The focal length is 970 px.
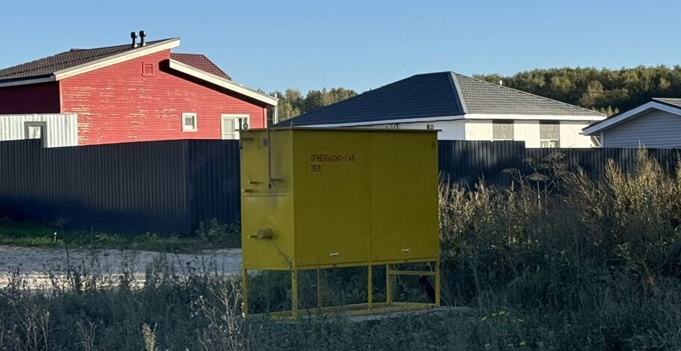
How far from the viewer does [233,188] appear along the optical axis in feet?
69.0

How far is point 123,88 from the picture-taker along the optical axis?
3256 cm

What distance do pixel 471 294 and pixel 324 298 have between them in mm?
1621

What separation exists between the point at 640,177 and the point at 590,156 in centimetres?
1254

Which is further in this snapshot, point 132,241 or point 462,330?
point 132,241

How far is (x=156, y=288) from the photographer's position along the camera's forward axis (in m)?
9.84

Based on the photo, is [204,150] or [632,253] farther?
[204,150]

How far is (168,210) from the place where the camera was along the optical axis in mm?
20773

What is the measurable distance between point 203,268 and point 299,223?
69.9 inches

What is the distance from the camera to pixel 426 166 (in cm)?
1025

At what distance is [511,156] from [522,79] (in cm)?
5187

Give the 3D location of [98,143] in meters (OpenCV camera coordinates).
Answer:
(-7.80, -1.05, 31.85)

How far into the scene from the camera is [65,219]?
23.6m

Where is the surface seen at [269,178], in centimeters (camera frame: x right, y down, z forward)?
(-70, 3, 956)

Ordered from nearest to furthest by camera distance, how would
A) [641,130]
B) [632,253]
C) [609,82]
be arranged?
[632,253]
[641,130]
[609,82]

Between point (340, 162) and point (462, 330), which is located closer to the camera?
point (462, 330)

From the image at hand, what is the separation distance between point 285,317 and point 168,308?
1.30 meters

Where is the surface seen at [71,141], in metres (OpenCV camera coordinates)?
(-8.28, -1.05, 30.47)

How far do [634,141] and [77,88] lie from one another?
1912cm

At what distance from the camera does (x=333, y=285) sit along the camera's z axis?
1107cm

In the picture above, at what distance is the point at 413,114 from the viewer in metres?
33.4

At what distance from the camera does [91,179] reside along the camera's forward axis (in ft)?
74.8

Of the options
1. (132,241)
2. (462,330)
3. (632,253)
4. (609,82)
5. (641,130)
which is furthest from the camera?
(609,82)
